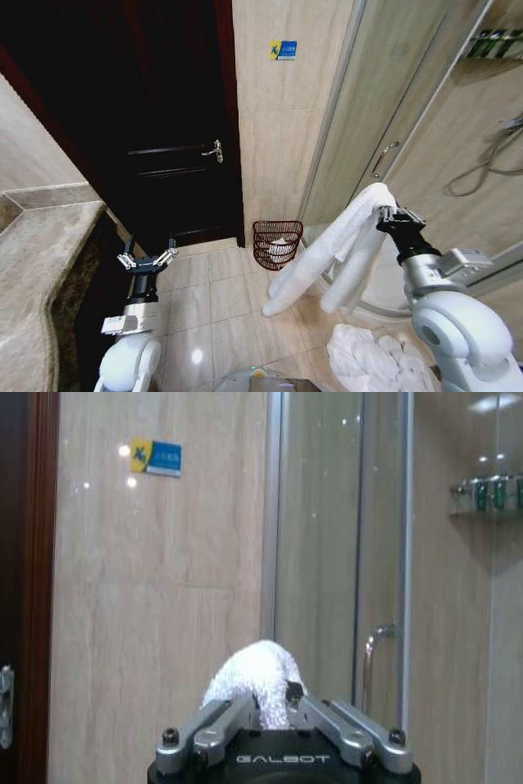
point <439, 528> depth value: 113.2 cm
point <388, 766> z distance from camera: 12.8 cm
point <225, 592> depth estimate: 88.7 cm
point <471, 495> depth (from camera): 113.4 cm
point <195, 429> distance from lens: 86.1 cm
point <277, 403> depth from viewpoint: 90.7 cm
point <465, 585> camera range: 116.5 cm
